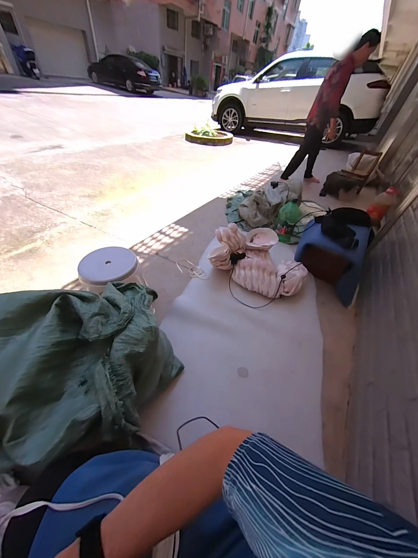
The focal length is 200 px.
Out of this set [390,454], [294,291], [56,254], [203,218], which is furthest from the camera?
[203,218]

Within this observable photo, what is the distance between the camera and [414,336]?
2.263 feet

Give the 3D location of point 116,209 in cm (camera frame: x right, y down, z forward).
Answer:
(-93.7, -70.0, 202.5)

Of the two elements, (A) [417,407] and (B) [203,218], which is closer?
(A) [417,407]

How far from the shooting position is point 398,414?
0.602m

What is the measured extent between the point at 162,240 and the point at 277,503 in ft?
5.207

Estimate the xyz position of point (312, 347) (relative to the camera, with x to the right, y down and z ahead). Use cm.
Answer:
(51.1, 33.8, 99.0)

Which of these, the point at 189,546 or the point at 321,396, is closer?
the point at 189,546

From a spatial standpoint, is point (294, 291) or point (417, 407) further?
point (294, 291)

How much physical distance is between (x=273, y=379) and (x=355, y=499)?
90.0 cm

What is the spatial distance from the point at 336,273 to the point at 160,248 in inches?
47.65

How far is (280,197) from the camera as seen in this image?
183.5 centimetres

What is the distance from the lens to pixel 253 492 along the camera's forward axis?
18.8 cm

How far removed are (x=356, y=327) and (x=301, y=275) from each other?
0.410m

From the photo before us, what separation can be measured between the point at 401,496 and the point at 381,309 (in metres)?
0.758

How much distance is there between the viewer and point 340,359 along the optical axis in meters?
0.957

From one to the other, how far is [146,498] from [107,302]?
0.534 metres

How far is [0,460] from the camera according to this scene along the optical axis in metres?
0.409

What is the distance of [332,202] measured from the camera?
7.927 feet

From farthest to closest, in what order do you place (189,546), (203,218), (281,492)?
(203,218)
(189,546)
(281,492)

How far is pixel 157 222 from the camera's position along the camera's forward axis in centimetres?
196.5

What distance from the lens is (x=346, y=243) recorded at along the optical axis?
1120 millimetres

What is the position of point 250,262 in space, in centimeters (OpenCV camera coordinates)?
(25.1, -9.6, 119.3)
